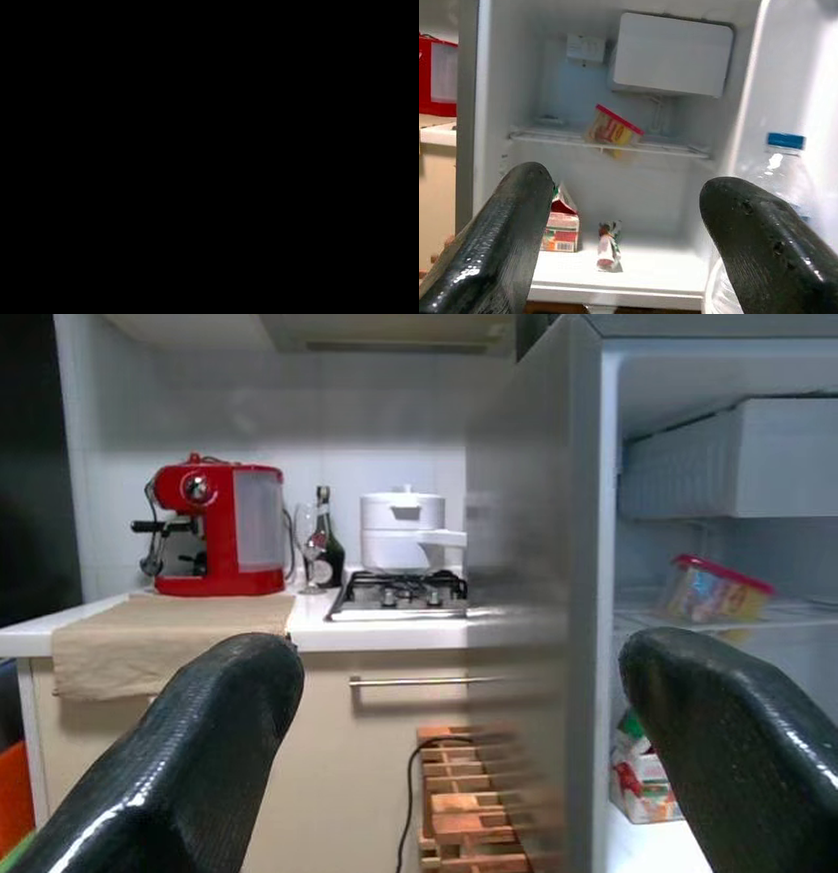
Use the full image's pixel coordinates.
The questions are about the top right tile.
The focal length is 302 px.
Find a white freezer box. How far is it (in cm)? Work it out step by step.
Pixel: (668, 54)
Endpoints: (614, 49), (728, 65)
Apparent span = √((728 − 614)² + (65 − 49)²) = 115 px
Actual span ≈ 17.3 cm
Distance = focal length × actual span ÷ apparent span = 302 × 17.3 ÷ 115 = 45.4 cm
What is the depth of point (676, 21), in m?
0.437
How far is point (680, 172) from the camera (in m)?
0.569
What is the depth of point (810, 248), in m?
0.061
